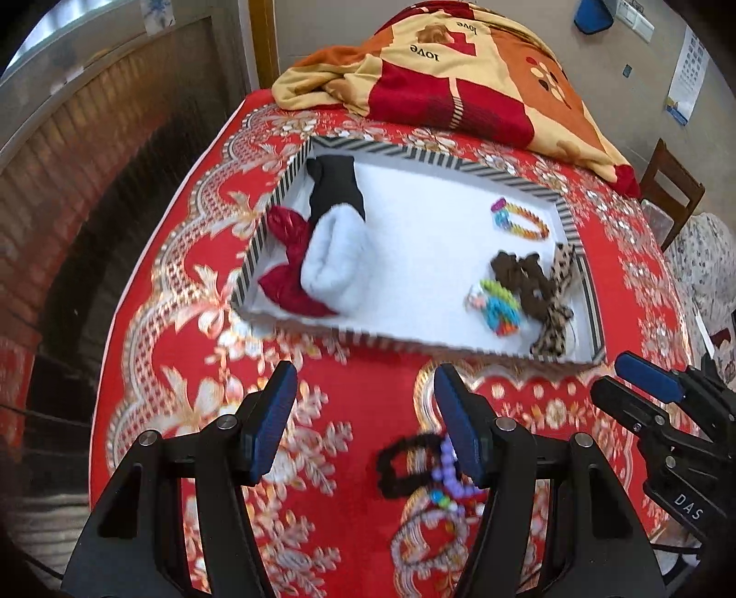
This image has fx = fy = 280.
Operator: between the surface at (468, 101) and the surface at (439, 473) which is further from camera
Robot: surface at (468, 101)
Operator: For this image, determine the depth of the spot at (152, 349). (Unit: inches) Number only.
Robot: 8.1
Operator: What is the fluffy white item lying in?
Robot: The white box with a striped rim
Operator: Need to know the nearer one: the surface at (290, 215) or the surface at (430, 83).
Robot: surface at (290, 215)
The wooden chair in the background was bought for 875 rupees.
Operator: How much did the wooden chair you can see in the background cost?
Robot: 875 rupees
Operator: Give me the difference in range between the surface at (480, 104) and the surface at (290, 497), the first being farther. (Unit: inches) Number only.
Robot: 6.9
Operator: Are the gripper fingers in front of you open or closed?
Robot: Open
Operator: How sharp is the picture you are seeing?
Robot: It is fairly clear overall, though slightly soft and smeared in places.
